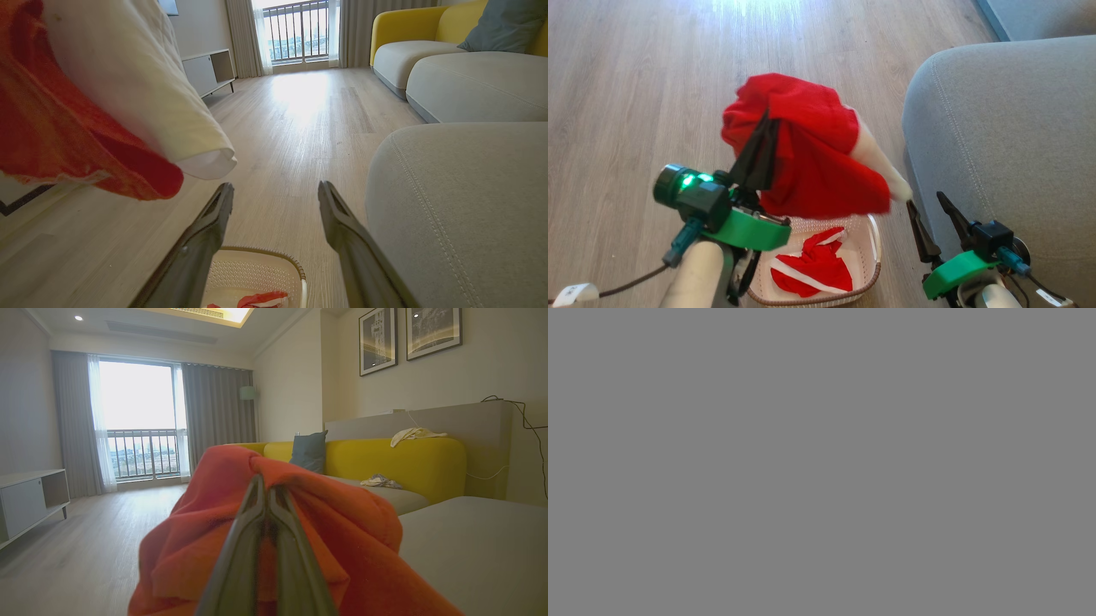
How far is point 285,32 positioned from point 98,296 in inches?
137.67

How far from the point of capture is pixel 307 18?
3.044 metres

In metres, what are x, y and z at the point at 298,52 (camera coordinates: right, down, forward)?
(0.379, -1.573, 3.291)

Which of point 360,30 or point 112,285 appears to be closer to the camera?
point 112,285

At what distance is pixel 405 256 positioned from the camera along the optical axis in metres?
0.299

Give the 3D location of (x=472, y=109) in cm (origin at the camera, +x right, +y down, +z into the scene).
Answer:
(74.8, -16.4, 77.9)

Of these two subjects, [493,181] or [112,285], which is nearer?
[493,181]

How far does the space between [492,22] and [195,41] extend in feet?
8.219

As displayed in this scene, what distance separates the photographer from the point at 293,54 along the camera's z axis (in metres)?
3.325

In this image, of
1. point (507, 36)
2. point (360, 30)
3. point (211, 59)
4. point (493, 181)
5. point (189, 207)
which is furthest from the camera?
point (360, 30)

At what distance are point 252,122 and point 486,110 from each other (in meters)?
1.303

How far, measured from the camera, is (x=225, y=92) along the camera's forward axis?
270.0cm

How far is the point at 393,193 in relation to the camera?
0.387m

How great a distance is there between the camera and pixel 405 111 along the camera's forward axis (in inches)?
55.92

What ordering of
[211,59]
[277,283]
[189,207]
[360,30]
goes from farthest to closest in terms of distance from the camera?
[360,30]
[211,59]
[189,207]
[277,283]

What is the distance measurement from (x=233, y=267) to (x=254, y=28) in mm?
3298

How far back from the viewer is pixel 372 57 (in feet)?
7.916

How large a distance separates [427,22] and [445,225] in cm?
260.4

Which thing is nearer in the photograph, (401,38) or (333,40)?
(401,38)

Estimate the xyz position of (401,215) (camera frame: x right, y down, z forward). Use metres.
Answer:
(0.204, 0.102, 0.339)

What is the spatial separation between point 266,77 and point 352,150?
8.075 feet

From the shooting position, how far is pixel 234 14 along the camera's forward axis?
301.2cm

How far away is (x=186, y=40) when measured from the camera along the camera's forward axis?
2205 millimetres
